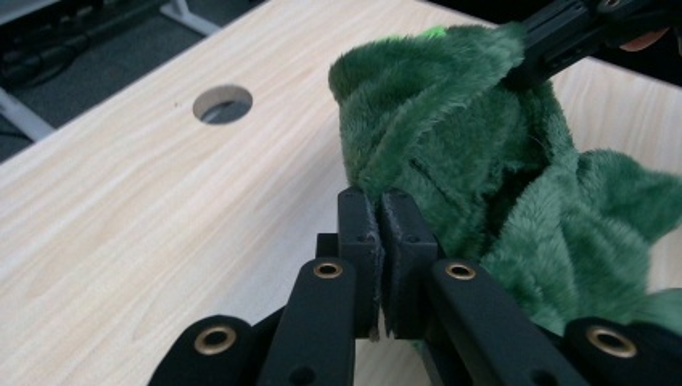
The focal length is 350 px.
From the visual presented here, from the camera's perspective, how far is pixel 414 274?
78 mm

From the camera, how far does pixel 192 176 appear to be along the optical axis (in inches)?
9.94

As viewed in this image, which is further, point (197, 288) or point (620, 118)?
point (620, 118)

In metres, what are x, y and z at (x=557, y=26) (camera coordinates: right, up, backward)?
(0.092, 0.071, -0.147)

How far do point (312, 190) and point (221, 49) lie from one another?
197mm

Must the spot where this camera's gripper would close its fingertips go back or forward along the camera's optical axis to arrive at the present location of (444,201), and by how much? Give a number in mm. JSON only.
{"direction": "forward", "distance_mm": 40}

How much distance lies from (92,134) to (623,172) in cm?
34.9

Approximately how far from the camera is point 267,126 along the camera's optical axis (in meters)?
0.281

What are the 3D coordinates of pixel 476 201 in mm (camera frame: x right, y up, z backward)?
(62, -4, -160)

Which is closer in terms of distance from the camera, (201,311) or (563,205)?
(563,205)

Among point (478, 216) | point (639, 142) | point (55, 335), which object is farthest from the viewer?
point (639, 142)

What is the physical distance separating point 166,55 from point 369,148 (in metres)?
1.592

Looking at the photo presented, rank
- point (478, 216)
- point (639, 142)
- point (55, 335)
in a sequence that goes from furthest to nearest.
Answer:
point (639, 142)
point (55, 335)
point (478, 216)

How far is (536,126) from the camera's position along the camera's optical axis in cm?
16.4

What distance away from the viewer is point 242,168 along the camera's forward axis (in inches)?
10.10

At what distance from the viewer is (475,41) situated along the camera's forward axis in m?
0.125

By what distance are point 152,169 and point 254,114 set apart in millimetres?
89

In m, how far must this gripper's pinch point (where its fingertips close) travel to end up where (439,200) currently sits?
0.051

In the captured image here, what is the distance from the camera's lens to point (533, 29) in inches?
6.11

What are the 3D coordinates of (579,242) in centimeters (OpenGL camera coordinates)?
(10.2, -2.1, -14.9)

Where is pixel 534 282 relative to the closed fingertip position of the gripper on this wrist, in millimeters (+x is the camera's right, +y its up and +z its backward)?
(56, -23, -5)

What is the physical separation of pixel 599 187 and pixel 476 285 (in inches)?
5.07

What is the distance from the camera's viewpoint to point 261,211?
0.235 m

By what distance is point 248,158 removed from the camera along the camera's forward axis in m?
0.262

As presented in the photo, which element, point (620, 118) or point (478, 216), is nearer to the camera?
point (478, 216)

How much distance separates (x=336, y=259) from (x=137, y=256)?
192 mm

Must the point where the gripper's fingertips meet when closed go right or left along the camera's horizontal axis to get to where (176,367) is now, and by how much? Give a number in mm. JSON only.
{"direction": "left", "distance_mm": 34}
